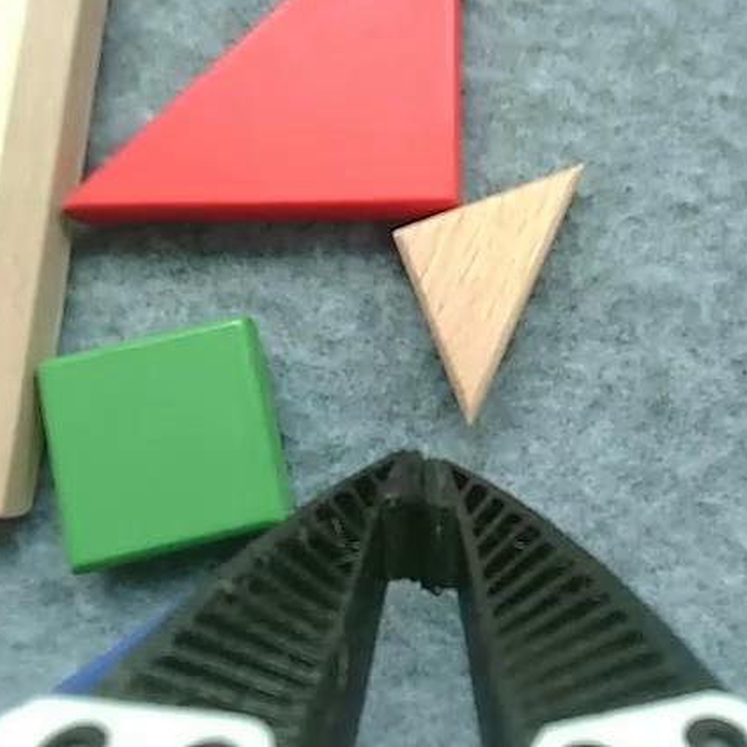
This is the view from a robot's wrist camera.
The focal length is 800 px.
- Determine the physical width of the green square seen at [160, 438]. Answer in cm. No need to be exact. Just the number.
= 4
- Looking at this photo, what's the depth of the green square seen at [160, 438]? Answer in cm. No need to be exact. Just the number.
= 13
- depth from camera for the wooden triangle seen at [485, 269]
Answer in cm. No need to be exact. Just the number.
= 13
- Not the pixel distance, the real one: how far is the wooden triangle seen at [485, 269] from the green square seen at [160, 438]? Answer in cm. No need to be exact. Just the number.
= 6
